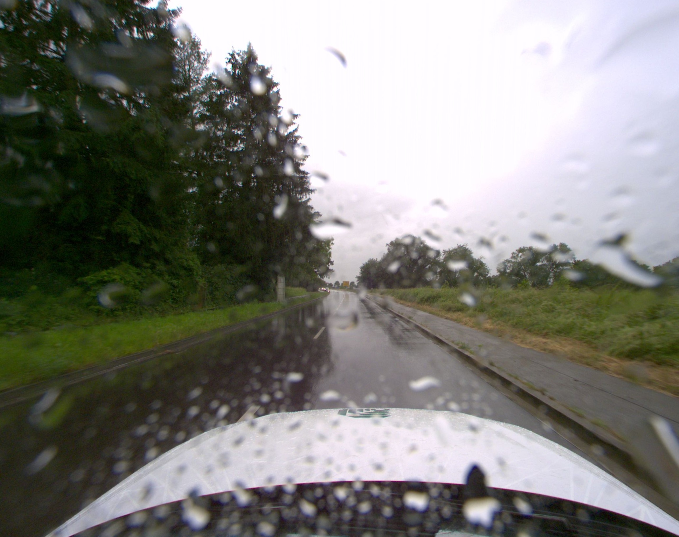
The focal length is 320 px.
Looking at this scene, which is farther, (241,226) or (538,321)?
(241,226)

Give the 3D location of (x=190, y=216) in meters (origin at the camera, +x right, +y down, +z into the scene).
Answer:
(-7.80, -2.63, 17.50)

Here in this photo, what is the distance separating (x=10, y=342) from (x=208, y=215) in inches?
810

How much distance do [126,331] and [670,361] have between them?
459 inches

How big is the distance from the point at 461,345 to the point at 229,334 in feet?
30.8

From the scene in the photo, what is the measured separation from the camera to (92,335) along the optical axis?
780cm

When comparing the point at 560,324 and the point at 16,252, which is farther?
the point at 16,252

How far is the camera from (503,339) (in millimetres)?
8625

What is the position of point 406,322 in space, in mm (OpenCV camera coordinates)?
(3012, 2426, 13952)

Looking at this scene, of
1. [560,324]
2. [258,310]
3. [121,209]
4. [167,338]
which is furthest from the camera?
[258,310]

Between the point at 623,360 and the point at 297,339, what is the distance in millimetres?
7766

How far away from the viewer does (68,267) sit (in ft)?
48.8

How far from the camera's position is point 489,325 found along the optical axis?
10.9 m

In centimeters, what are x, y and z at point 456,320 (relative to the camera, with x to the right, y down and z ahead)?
(513, 223, 1347)

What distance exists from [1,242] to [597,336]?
19.5m

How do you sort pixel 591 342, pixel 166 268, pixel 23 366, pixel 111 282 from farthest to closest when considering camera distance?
1. pixel 166 268
2. pixel 111 282
3. pixel 591 342
4. pixel 23 366

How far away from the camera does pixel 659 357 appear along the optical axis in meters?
4.99

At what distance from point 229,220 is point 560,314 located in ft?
76.6

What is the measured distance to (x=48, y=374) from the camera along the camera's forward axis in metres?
5.47

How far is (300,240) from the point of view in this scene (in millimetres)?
29099

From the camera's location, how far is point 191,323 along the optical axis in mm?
10534

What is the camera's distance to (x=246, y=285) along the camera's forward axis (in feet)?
88.3

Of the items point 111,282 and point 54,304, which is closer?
point 54,304
